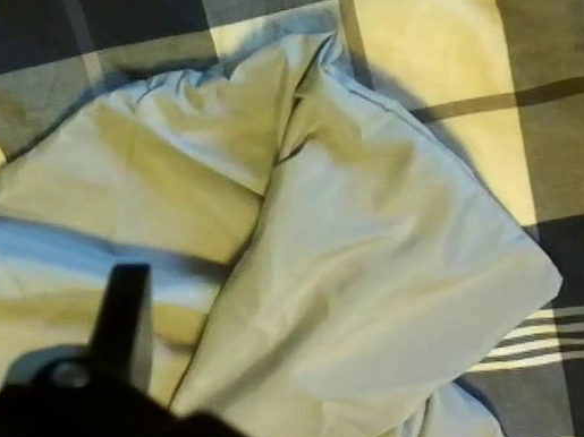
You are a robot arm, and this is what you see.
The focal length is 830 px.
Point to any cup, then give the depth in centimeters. Cup not visible
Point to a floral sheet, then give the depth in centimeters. No floral sheet visible
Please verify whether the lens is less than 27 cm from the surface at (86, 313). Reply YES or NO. NO
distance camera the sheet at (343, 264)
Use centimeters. 49.9
